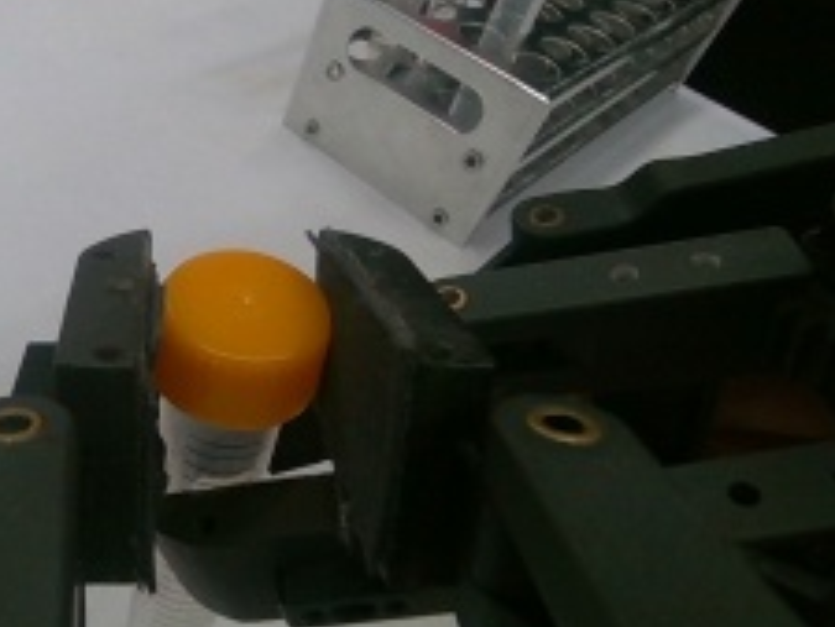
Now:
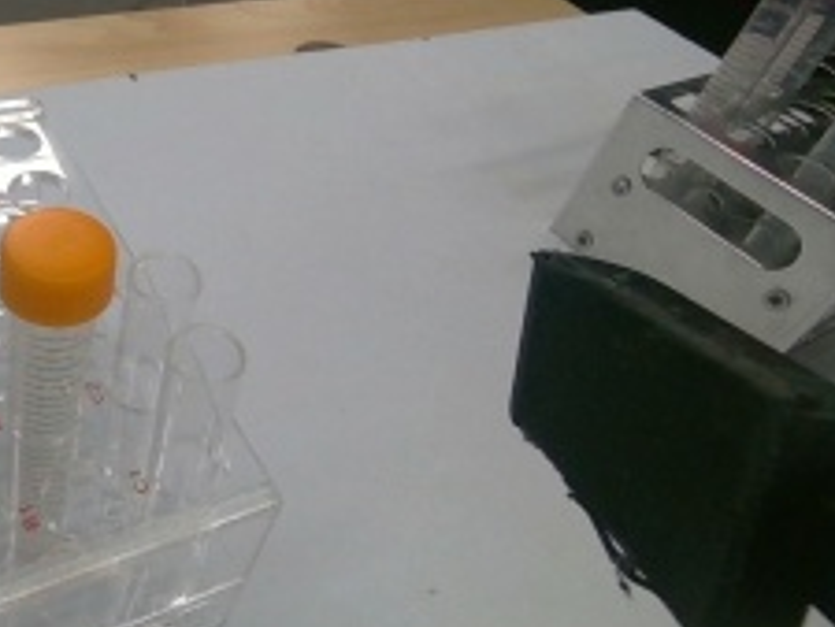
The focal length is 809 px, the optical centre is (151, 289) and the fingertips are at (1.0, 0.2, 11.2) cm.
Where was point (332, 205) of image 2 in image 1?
[63, 123]
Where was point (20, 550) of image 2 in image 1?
out of view
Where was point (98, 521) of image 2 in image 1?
out of view
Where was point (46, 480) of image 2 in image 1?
out of view
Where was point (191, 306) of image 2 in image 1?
out of view
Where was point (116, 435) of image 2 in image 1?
out of view
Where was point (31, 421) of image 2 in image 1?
out of view
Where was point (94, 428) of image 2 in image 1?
out of view
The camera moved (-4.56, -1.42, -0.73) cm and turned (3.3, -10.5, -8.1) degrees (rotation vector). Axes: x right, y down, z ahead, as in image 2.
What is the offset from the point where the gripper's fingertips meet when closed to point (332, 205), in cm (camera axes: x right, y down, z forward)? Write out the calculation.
In image 1: (63, 123)
Lens distortion: small
With the camera's turn undone = (63, 123) rotated by (-3.3, 10.5, 8.1) degrees = (232, 171)
Shift in x = 232 − 332 = -100 px
Pixels from centre = 232 − 151 = 81 px
Depth = (focal length × move right − pixels from centre × move ahead) ÷ shift = (809 × (-4.56) − 81 × (-0.73)) ÷ (-100) = (-3689.04 − (-59.13)) ÷ (-100) = -3629.91 ÷ (-100) = 36.3 cm
Right of the camera = (x − centre x) × depth ÷ focal length = (332 − 151) × 36.3 ÷ 809 = 8.1 cm
Down from the camera = (y − centre y) × depth ÷ focal length = (205 − 289) × 36.3 ÷ 809 = -3.8 cm
From the fingertips = (right, down, depth) − fingertips = (8.1, -3.8, 36.3) − (1.0, 0.2, 11.2) = (7.1, -4.0, 25.1) cm
Between the fingers? no
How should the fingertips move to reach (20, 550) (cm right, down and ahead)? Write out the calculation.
In image 1: out of view, so can't triangulate
Depth by eye ≈ 15.5 cm
Right of the camera = (x − centre x) × depth ÷ focal length = (20 − 151) × 15.5 ÷ 809 = -2.5 cm
Down from the camera = (y − centre y) × depth ÷ focal length = (550 − 289) × 15.5 ÷ 809 = 5.0 cm
From the fingertips = (right, down, depth) − fingertips = (-2.5, 5.0, 15.5) − (1.0, 0.2, 11.2) = (-3.5, 4.8, 4.3) cm
Between the fingers? no
